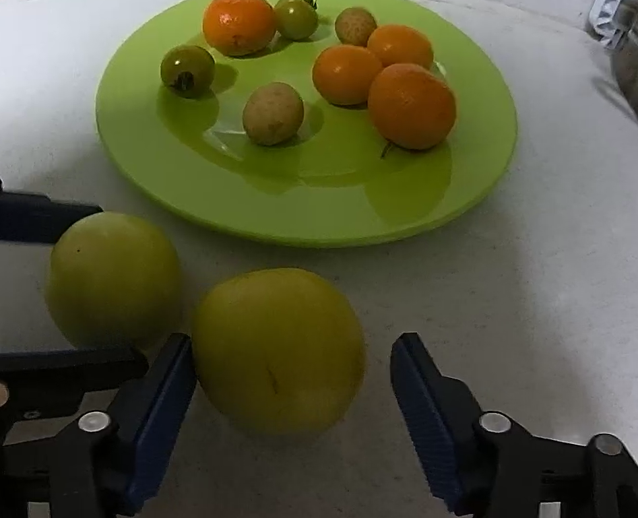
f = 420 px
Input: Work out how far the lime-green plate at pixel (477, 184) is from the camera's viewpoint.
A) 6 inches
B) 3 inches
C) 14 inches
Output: A
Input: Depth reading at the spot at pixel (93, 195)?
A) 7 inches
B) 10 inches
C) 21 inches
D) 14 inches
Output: A
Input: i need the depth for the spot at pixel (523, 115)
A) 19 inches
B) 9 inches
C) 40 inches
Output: B
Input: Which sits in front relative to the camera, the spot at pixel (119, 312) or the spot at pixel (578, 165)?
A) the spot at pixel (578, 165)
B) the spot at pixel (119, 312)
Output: B
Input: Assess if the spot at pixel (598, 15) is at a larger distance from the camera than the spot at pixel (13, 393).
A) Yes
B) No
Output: A
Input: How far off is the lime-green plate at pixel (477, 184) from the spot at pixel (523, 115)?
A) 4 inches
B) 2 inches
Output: A
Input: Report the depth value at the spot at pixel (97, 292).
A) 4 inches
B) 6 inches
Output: A
